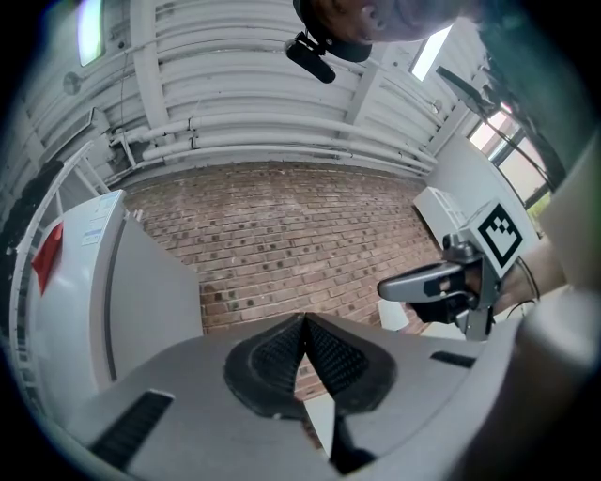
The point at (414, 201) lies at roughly 54.2 inches from the camera.
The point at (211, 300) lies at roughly 25.3 inches from the camera.
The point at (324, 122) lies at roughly 40.9 inches from the camera.
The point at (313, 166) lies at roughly 54.4 inches from the camera.
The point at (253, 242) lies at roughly 33.4 inches from the camera.
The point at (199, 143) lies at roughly 34.2 inches from the camera.
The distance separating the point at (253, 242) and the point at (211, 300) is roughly 15.9 inches.
